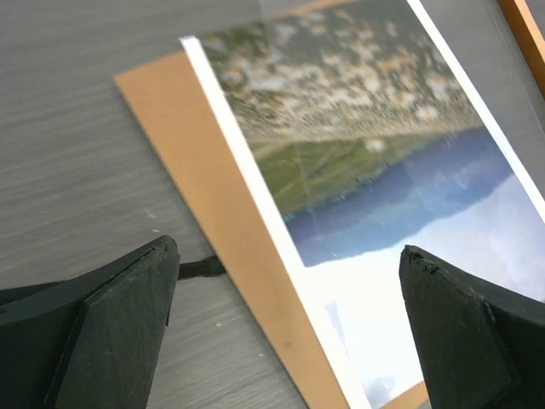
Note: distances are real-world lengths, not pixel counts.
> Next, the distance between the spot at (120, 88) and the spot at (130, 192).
About 10.9 centimetres
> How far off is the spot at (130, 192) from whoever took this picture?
About 34.6 centimetres
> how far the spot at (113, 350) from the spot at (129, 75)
About 34.0 centimetres
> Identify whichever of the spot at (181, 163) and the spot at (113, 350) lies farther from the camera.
The spot at (181, 163)
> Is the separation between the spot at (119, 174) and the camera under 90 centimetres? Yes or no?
Yes
